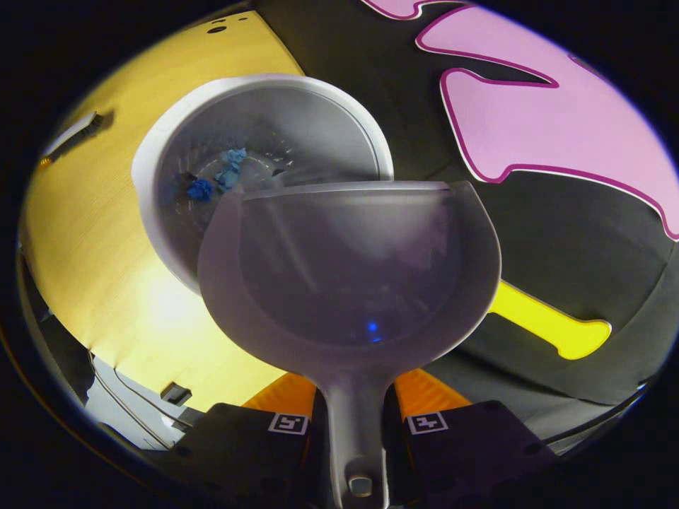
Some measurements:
How far is pixel [263, 204] from where the picture was taken? Tell me briefly.

About 17.8 centimetres.

Point to the grey dustpan, then give the depth in centimetres.

[351, 276], 16.6 centimetres

Report the depth value at pixel [405, 311]. Answer in a sentence.

It's 15.1 centimetres away.

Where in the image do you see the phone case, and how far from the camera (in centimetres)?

The camera can't see the phone case from here.

